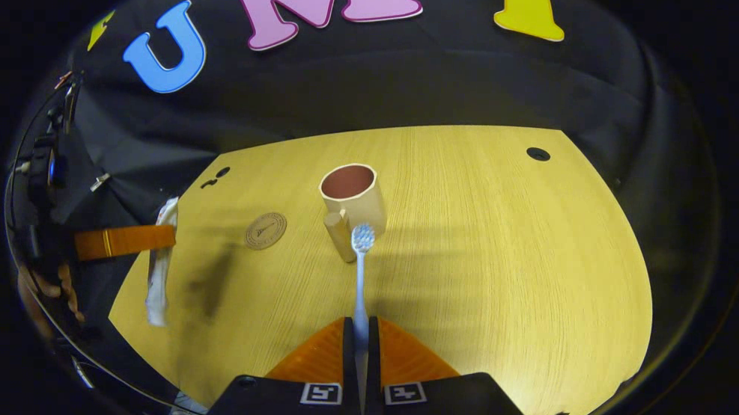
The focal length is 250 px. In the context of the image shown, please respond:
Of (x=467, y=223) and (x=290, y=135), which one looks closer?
(x=467, y=223)

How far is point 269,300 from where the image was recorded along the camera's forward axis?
0.988ft

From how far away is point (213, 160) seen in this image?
75.8cm

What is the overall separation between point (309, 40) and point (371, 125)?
30.4 centimetres

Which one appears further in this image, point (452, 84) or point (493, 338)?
point (452, 84)

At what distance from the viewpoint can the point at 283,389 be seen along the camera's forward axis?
0.052m

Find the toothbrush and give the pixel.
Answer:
(360, 281)

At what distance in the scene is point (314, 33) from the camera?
358mm

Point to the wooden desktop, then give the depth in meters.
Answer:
(514, 253), 0.279 meters

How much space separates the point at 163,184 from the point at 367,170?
0.906 metres

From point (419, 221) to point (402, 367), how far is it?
0.970 ft

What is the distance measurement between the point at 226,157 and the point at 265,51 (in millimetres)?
498

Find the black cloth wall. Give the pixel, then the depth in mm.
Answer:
[403, 95], 501 mm

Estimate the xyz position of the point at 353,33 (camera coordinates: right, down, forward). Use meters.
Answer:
(-0.026, -0.398, 0.360)

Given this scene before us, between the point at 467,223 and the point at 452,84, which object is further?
the point at 452,84

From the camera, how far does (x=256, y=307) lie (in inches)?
11.58

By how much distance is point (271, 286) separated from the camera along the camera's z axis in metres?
0.319

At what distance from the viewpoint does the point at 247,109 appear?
0.557 m

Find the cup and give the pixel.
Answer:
(353, 196)

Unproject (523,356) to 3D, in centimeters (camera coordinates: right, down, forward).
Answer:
(17.5, 18.5, 17.4)

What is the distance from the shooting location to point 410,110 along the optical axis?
0.538m
